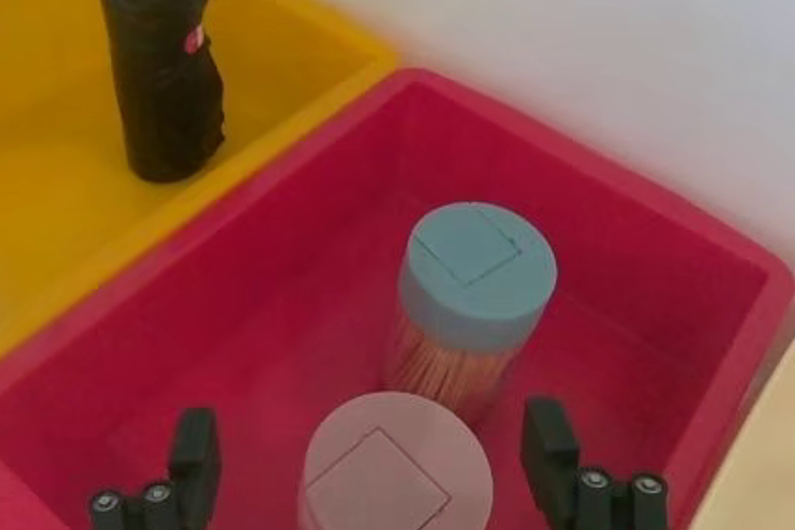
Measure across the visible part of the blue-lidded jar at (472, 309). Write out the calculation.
Physical size ≈ 4.6 cm
Opposite edges: (398, 277), (530, 335)
Size in the image = √((530 - 398)² + (335 - 277)²) = 144 px
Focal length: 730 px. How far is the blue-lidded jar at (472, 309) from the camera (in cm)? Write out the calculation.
Distance = focal length · physical size / size in the image = 730 · 4.6 / 144 = 23.3 cm
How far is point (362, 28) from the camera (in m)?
0.349
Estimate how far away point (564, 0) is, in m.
0.301
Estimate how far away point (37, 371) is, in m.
0.213
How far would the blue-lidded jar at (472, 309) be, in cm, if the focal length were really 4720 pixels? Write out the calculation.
Distance = focal length · physical size / size in the image = 4720 · 4.6 / 144 = 150.8 cm
